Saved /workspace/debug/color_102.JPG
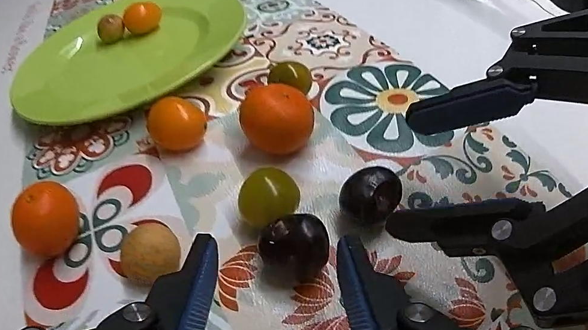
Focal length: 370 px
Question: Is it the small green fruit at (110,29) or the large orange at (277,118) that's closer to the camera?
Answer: The large orange, by the look of it.

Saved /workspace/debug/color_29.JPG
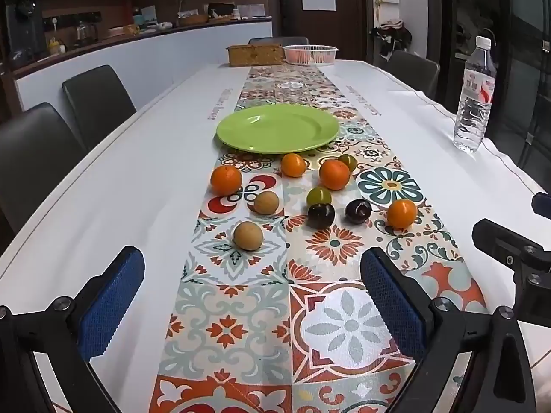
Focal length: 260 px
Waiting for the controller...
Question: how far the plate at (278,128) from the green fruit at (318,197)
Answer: approx 0.232 meters

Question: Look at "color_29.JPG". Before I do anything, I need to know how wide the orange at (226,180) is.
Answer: My estimate is 0.039 meters.

